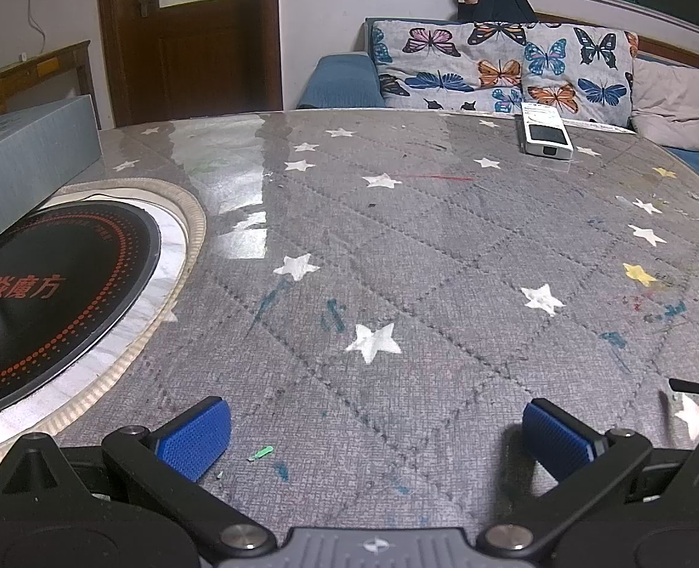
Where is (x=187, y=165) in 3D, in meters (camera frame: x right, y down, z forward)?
(-0.143, -0.104, 0.370)

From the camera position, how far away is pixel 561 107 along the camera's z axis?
1619 millimetres

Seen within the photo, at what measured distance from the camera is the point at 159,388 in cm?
17.0

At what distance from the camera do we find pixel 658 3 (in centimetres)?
205.7

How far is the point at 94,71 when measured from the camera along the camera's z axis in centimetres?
178.5

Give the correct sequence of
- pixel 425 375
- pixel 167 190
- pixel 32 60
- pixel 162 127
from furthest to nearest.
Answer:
pixel 32 60, pixel 162 127, pixel 167 190, pixel 425 375

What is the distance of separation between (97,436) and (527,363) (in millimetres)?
177

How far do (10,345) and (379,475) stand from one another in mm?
207

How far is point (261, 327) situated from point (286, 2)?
196.0 centimetres

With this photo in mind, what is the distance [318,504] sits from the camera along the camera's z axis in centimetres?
13.0

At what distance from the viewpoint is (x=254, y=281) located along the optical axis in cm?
22.8

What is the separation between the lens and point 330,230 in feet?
0.88

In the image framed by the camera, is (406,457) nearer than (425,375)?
Yes

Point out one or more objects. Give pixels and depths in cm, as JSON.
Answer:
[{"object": "black round cooktop", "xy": [18, 301], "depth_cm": 22.7}, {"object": "grey box", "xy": [21, 161], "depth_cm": 30.6}, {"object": "sofa", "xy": [497, 64], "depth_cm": 157.8}]

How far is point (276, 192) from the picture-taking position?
1.028ft

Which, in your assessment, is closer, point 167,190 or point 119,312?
point 119,312

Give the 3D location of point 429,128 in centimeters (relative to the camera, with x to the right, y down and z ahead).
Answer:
(8.1, -16.0, 43.8)

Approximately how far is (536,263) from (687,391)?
4.40 inches
